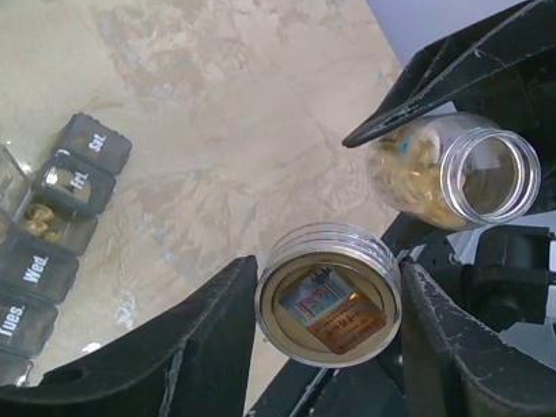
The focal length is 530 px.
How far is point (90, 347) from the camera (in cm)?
30.9
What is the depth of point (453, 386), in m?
0.075
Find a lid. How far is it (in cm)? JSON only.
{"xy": [2, 186], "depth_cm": 26.4}
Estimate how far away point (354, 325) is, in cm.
14.4
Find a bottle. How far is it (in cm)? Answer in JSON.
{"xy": [452, 170], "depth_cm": 19.9}
